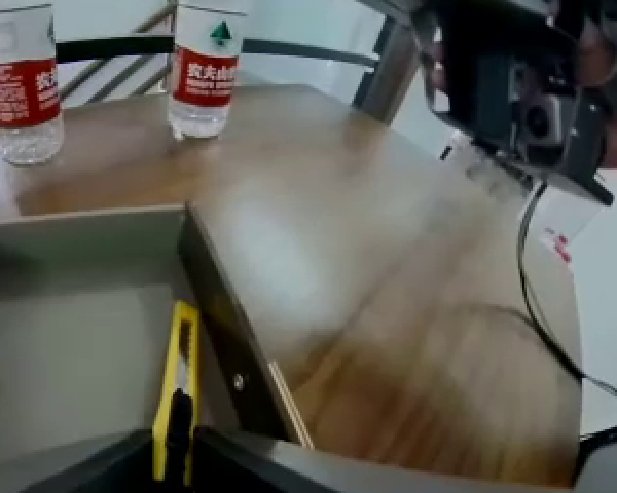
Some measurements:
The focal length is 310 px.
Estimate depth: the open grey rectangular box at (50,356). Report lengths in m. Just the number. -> 0.110
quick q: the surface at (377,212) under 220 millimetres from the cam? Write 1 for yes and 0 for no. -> 0
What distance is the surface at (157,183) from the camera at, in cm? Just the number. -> 24.7
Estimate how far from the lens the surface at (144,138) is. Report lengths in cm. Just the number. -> 29.7
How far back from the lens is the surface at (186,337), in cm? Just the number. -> 15.3
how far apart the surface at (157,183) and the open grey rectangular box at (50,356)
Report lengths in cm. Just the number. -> 17.9
